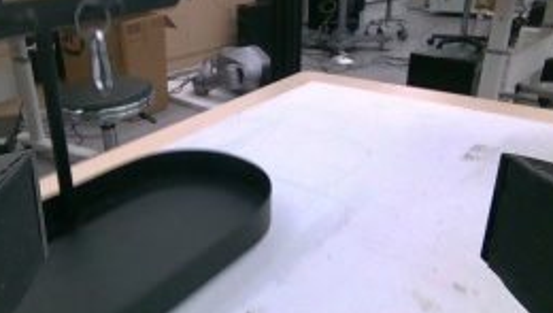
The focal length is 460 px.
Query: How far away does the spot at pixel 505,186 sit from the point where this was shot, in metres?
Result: 0.095 metres
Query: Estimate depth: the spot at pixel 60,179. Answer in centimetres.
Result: 36.0 centimetres
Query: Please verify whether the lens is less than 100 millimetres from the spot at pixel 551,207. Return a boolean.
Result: True
